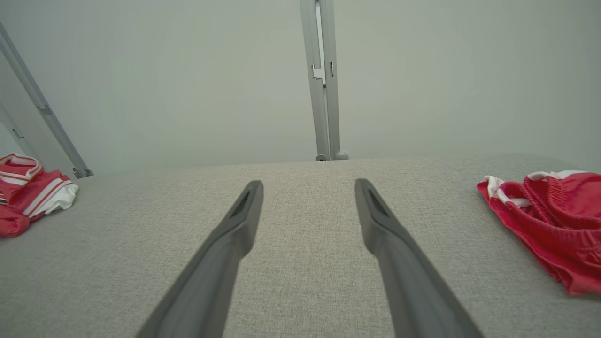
* **viewer distance to the spot at [294, 99]:** 669mm
* **the spot at [294, 99] distance from the spot at [475, 61]:** 462mm
* **the spot at [168, 18] camera range:** 612mm
* **closer one (the spot at [498, 214], the spot at [475, 61]):** the spot at [498, 214]
* **straight-line distance the spot at [498, 214] to the spot at [168, 18]:** 820mm
* **camera-nearest of the spot at [252, 133] and the spot at [534, 277]:** the spot at [534, 277]
* **3D distance between the spot at [534, 277] and the spot at [252, 133]:** 689mm
